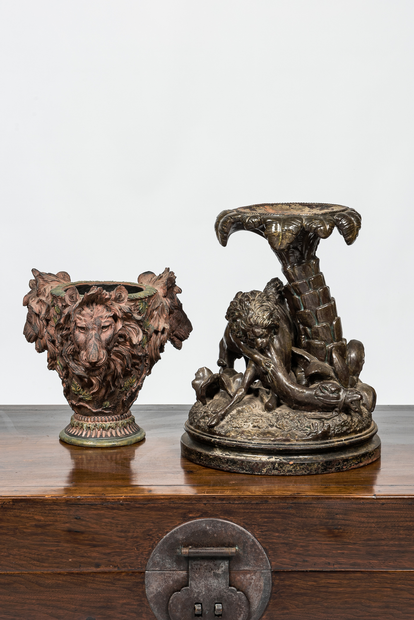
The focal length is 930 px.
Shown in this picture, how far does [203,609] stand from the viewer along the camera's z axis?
7.55 ft

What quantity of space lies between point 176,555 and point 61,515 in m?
0.30

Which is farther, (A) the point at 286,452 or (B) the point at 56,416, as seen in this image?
(B) the point at 56,416

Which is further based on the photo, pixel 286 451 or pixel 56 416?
pixel 56 416

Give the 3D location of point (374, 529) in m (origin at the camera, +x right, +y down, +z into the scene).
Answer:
(0.41, 0.53, 2.27)

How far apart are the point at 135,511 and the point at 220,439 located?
30 cm

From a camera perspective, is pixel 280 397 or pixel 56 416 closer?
pixel 280 397

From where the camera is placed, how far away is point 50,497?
2271 millimetres

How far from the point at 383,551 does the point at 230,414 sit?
1.69 ft

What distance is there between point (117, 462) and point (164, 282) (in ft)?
1.75

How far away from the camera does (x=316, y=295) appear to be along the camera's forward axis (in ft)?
8.30

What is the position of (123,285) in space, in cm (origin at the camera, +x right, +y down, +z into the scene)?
(-23, -7, 262)

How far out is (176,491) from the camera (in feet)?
7.55

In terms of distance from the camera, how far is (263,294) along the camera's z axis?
2500 mm

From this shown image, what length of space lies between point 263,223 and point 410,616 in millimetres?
1053

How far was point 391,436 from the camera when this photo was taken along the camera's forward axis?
274 centimetres

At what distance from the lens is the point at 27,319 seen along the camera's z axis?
2.74m

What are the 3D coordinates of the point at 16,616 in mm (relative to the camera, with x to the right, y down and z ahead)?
(-474, 763, 2326)

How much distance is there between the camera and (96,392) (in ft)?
8.43

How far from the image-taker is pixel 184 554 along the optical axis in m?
2.25

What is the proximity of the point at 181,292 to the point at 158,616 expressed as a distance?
36.0 inches
